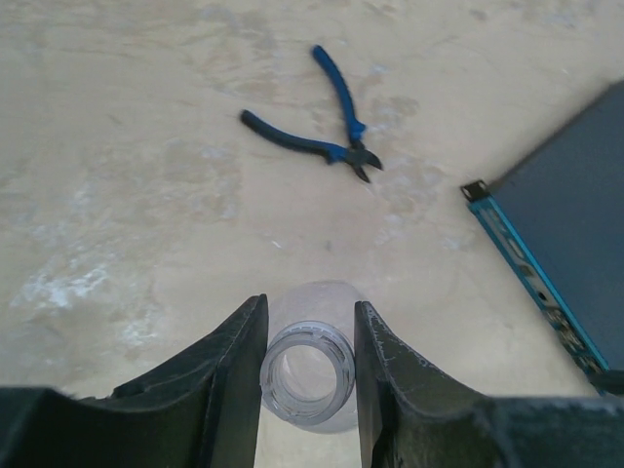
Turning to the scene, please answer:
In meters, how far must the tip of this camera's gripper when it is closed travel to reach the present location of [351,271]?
0.294

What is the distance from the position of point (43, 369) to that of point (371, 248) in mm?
323

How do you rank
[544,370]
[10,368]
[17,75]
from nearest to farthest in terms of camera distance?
1. [10,368]
2. [17,75]
3. [544,370]

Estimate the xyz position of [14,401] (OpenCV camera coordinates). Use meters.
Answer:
(-0.025, 0.014, 0.037)

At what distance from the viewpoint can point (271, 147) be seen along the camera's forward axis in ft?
1.431

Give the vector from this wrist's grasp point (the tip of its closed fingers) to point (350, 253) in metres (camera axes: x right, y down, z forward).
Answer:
(0.041, -0.005, 0.292)

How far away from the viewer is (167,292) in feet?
1.316

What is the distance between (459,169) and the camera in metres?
0.477

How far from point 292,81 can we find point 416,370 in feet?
1.359

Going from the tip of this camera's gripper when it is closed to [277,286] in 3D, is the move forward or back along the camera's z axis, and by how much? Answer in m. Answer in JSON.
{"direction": "forward", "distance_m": 0.274}

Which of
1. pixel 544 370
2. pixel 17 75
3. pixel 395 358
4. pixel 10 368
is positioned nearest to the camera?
pixel 395 358

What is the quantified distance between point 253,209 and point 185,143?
0.091 meters

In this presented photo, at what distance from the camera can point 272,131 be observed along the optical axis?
1.387ft

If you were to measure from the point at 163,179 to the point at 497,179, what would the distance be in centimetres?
36.1

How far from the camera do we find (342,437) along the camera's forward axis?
41.8cm

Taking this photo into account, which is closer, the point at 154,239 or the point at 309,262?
the point at 154,239

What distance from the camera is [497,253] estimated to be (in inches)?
18.69

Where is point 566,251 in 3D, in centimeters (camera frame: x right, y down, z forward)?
(27.9, 1.9, 44.4)

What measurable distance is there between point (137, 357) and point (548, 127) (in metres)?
0.529

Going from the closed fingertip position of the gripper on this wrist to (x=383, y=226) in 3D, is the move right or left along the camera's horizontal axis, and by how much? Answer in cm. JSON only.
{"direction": "right", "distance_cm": 7.7}

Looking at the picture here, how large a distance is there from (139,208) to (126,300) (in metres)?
0.087

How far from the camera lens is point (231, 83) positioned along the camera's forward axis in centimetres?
43.6

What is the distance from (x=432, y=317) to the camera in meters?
0.450

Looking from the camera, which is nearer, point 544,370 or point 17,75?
point 17,75

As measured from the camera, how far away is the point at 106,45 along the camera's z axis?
1.363 ft

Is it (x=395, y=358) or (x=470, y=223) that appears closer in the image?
(x=395, y=358)

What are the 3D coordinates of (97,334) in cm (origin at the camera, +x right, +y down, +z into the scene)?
(-19.2, 9.1, 38.6)
